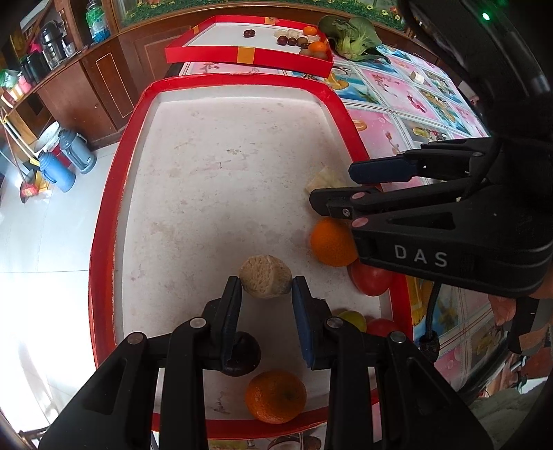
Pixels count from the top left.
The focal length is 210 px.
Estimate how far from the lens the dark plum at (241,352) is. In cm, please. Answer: 9.9 cm from the camera.
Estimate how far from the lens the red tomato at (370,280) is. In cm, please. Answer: 12.5 cm from the camera.
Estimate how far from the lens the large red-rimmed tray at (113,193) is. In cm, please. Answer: 12.7 cm from the camera.
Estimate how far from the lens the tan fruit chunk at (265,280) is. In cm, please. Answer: 11.1 cm from the camera.
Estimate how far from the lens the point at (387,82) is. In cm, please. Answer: 28.0 cm from the camera.
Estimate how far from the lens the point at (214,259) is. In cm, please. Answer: 14.0 cm from the camera.
